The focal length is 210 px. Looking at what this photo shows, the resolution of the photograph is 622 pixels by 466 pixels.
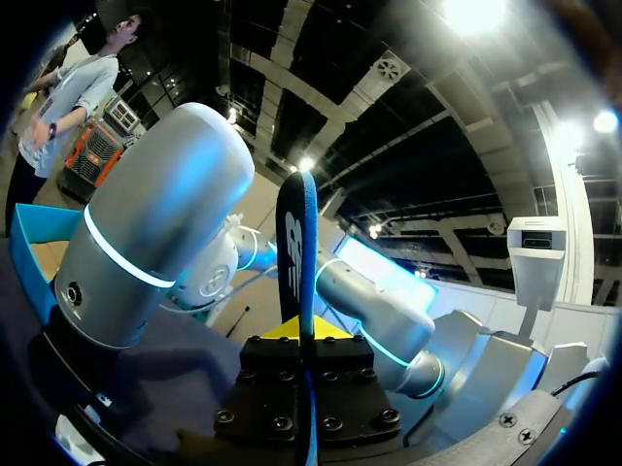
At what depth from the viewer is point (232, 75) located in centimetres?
586.7

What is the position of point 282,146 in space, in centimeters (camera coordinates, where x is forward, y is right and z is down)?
(819.7, -116.3, -395.9)

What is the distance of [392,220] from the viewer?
832.0 cm

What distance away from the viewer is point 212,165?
4.30 inches

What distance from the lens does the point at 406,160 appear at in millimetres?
5864

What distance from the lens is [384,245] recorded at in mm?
9567

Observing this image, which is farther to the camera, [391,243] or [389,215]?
[391,243]

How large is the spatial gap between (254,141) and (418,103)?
7114mm

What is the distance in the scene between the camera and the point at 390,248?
947.6 centimetres

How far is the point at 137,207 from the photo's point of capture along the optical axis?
0.08 m

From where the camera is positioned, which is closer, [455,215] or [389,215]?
[455,215]

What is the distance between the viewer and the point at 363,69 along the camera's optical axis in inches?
163.42

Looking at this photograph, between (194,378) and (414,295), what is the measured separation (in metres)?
1.75

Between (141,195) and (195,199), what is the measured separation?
0.04m

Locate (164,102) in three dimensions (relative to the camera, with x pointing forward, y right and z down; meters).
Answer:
(5.259, -5.724, -5.371)

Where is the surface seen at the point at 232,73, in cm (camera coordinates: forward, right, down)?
(578.1, -303.9, -654.3)

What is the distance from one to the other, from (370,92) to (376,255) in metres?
5.22

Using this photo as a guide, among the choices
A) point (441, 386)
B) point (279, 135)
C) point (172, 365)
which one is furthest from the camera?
point (279, 135)

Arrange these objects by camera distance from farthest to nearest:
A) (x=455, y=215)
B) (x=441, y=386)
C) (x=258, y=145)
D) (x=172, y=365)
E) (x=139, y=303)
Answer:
1. (x=258, y=145)
2. (x=455, y=215)
3. (x=172, y=365)
4. (x=441, y=386)
5. (x=139, y=303)

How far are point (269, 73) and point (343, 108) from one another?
287.7 cm

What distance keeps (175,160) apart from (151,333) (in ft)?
2.34

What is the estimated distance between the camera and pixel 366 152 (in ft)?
21.52
